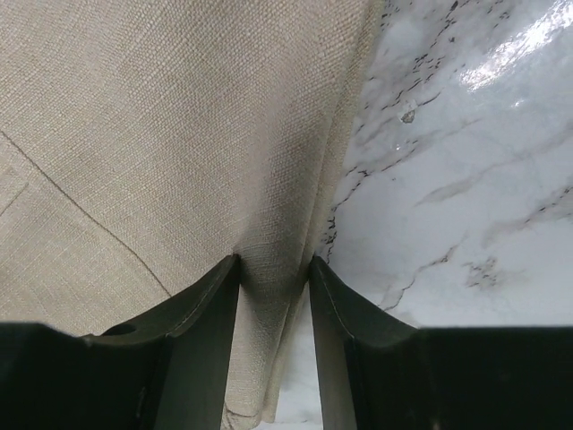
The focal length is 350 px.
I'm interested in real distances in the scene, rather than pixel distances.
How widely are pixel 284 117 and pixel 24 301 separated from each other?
6.79 inches

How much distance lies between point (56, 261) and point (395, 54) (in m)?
0.171

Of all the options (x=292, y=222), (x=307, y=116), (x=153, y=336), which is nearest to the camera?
(x=153, y=336)

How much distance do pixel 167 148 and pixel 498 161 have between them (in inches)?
4.54

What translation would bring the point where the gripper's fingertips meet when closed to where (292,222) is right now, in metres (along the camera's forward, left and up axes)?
(-0.025, -0.008, 0.018)

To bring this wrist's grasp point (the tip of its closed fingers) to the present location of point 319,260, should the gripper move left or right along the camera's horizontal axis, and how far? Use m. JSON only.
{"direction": "right", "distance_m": 0.018}

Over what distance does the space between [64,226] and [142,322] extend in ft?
0.335

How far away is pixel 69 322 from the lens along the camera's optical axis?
18.8 centimetres

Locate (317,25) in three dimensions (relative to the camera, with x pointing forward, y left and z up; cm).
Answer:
(9.3, -0.8, 5.2)

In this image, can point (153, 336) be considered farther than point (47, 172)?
No

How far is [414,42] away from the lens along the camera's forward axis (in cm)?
10.5

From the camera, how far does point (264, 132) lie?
113 millimetres

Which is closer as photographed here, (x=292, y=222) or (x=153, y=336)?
(x=153, y=336)

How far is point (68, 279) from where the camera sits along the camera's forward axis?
171mm

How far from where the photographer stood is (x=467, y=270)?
0.467 feet

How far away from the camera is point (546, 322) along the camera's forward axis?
149 mm

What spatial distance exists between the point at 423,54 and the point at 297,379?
0.553ft

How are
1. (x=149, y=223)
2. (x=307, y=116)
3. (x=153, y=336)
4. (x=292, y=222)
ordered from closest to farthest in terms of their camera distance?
(x=153, y=336) → (x=307, y=116) → (x=292, y=222) → (x=149, y=223)

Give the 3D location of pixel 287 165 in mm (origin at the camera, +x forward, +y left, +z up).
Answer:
(113, 0, 17)

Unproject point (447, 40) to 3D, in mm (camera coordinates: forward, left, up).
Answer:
(104, -47, 53)

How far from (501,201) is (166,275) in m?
0.140

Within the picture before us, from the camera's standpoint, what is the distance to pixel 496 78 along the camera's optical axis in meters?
0.106

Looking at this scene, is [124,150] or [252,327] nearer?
[124,150]

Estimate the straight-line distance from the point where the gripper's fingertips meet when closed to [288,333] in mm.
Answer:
36

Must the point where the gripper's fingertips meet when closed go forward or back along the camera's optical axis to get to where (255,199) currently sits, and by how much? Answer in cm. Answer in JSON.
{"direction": "back", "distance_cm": 2.5}

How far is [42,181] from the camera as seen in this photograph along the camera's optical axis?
0.143 m

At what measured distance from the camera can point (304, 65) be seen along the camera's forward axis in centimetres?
9.7
